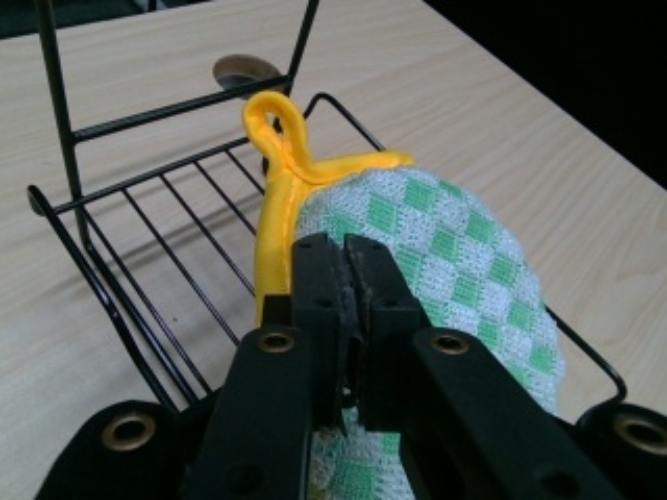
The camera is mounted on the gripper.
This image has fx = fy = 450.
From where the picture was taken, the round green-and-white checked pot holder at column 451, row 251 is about 5 in away.
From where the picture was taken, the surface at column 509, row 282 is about 6 in away.
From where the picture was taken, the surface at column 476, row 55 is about 17 in away.
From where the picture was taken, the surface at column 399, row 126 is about 13 in away.
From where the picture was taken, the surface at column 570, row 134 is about 16 in away.
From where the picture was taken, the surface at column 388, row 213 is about 5 in away.
